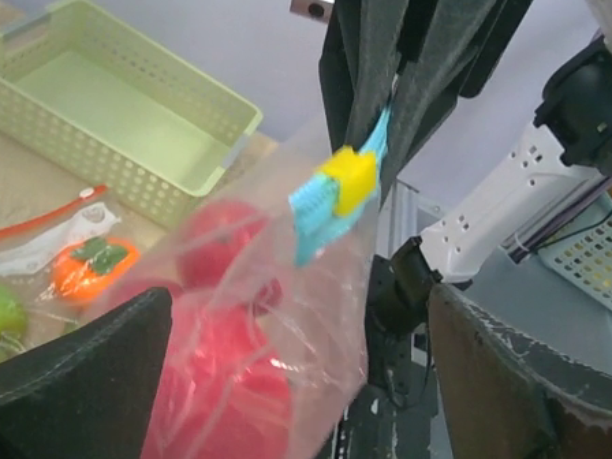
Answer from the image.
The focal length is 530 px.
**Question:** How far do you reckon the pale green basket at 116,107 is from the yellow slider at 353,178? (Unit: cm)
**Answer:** roughly 67.8 cm

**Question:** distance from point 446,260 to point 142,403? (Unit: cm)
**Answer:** My estimate is 48.5 cm.

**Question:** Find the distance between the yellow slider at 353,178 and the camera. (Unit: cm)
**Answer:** 12.2 cm.

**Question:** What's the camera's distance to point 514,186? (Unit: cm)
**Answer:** Depth: 49.7 cm.

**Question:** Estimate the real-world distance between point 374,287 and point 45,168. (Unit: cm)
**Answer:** 43.4 cm

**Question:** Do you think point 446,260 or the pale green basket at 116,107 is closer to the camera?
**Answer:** The nearer one is point 446,260.

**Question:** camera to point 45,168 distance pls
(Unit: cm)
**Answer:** Somewhere near 61.5 cm.

